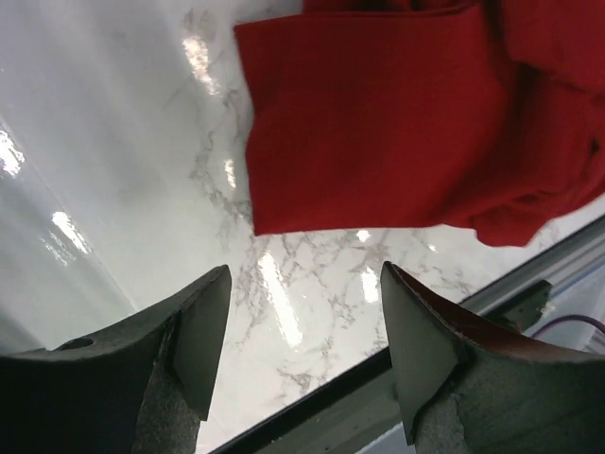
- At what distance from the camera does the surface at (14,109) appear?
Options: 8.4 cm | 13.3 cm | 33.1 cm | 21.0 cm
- 13.3 cm
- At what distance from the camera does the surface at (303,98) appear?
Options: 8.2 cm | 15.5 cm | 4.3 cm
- 15.5 cm
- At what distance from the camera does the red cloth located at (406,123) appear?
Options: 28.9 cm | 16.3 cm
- 16.3 cm
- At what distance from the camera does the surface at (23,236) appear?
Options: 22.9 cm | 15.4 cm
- 15.4 cm
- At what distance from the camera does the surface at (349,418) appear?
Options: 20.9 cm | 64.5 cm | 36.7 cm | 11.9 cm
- 36.7 cm
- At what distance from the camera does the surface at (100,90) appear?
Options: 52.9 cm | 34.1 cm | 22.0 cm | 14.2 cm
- 14.2 cm
